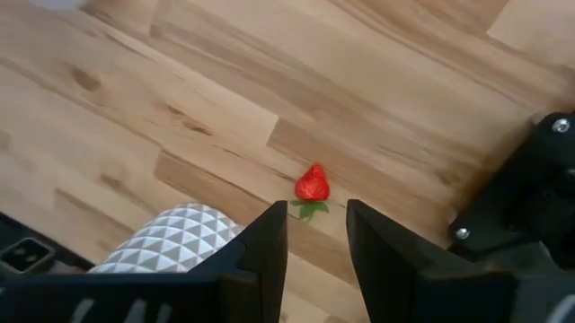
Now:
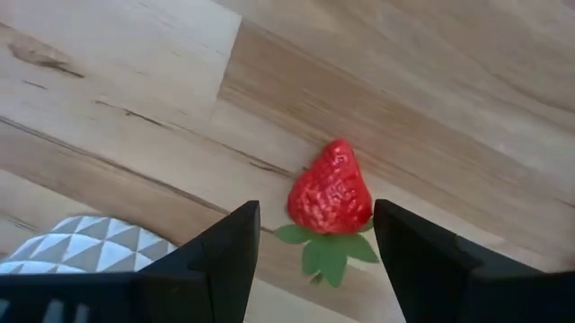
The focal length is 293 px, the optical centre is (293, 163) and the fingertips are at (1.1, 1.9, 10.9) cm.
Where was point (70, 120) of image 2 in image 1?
[198, 153]
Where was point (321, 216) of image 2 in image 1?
[307, 195]
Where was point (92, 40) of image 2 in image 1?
[219, 121]
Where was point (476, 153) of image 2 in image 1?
[373, 172]
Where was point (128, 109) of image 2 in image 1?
[227, 149]
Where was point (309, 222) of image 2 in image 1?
[303, 197]
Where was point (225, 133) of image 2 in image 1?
[268, 161]
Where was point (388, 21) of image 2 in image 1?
[333, 122]
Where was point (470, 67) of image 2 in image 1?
[366, 138]
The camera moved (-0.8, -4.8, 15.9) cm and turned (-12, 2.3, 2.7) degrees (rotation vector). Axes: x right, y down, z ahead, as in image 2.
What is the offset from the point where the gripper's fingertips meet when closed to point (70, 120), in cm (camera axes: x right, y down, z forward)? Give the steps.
In image 1: (198, 153)
Lens distortion: small
Corrected for the turn = (198, 153) rotated by (12, -2.3, -2.7) degrees = (180, 95)
Parallax in x = 180 - 70 = 110 px
Pixels from centre = 180 - 293 = -113 px
Depth = (focal length · move right - pixels from centre · move ahead) / parallax = (293 · (-0.8) - (-113) · 15.9) / 110 = (-234.4 - (-1796.7)) / 110 = 1562.3 / 110 = 14.2 cm
Right of the camera = (x - centre x) · depth / focal length = (70 - 293) · 14.2 / 293 = -10.8 cm
Down from the camera = (y - centre y) · depth / focal length = (120 - 163) · 14.2 / 293 = -2.1 cm
From the fingertips = (right, down, depth) - fingertips = (-10.8, -2.1, 14.2) - (1.1, 1.9, 10.9) = (-11.9, -4.0, 3.3) cm
If I closed now, would that point be between the fingertips? no
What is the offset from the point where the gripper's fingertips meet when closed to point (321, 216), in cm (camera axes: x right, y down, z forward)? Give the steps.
In image 1: (307, 195)
Lens distortion: small
Corrected for the turn = (307, 195) rotated by (12, -2.3, -2.7) degrees = (295, 133)
Parallax in y = 133 - 216 = -83 px
Pixels from centre = 133 - 163 = -30 px
Depth = (focal length · move down - pixels from centre · move ahead) / parallax = (293 · (-4.8) - (-30) · 15.9) / (-83) = (-1406.4 - (-477)) / (-83) = -929.4 / (-83) = 11.2 cm
Right of the camera = (x - centre x) · depth / focal length = (321 - 293) · 11.2 / 293 = 1.1 cm
Down from the camera = (y - centre y) · depth / focal length = (216 - 163) · 11.2 / 293 = 2.0 cm
From the fingertips = (right, down, depth) - fingertips = (1.1, 2.0, 11.2) - (1.1, 1.9, 10.9) = (0.0, 0.1, 0.3) cm
If I closed now, would that point be between the fingertips? yes
